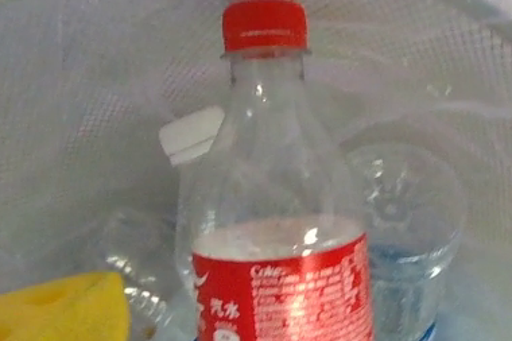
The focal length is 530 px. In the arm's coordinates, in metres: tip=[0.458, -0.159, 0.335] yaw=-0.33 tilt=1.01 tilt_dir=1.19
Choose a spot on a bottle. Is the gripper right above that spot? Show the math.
Bottle: pixel (279, 248)
Going straight down, the gripper lands at: (309, 312)
Offset right in the image ≈ -0.010 m
Offset up in the image ≈ 0.017 m
Image right, in the arm's axes = (cos(yaw), sin(yaw)) = (cos(-0.33), sin(-0.33)) = (0.946, -0.324)
Image up, in the arm's axes = (-sin(yaw), cos(yaw)) = (0.324, 0.946)
Move = offset right · image right + offset up · image up = -0.010 · (0.946, -0.324) + 0.017 · (0.324, 0.946) = (-0.004, 0.019) m
New position = tip + move = (0.458, -0.159) + (-0.004, 0.019) = (0.454, -0.140) m
Length of the move = √((-0.004)² + 0.019²) = 0.019 m
Lined up (within 0.02 m)? 0.019 < 0.02, so yes
